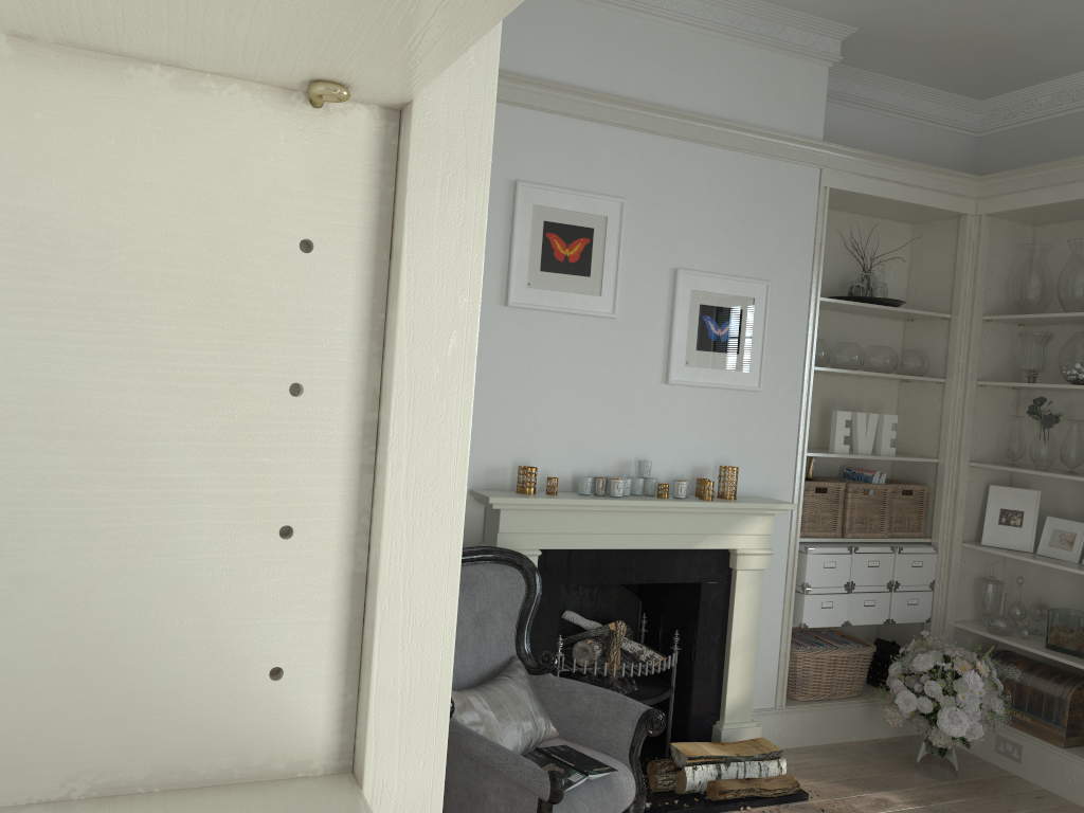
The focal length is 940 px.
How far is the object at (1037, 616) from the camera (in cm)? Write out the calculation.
Endpoints: (1039, 600), (1034, 635)
True size ≈ 17.3 cm
Apparent size = √((1039 − 1034)² + (635 − 600)²) = 35 px
Distance = focal length × true size / apparent size = 940 × 17.3 / 35 = 464.6 cm
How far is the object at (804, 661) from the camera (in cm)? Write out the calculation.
Endpoints: (813, 631), (806, 697)
True size ≈ 32.9 cm
Apparent size = √((813 − 806)² + (697 − 631)²) = 66 px
Distance = focal length × true size / apparent size = 940 × 32.9 / 66 = 468.6 cm
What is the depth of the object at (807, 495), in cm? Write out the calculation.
Endpoints: (809, 456), (802, 533)
True size ≈ 39.1 cm
Apparent size = √((809 − 802)² + (533 − 456)²) = 77 px
Distance = focal length × true size / apparent size = 940 × 39.1 / 77 = 477.3 cm
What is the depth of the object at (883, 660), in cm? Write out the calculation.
Endpoints: (888, 640), (876, 687)
True size ≈ 24.6 cm
Apparent size = √((888 − 876)² + (687 − 640)²) = 49 px
Distance = focal length × true size / apparent size = 940 × 24.6 / 49 = 471.9 cm
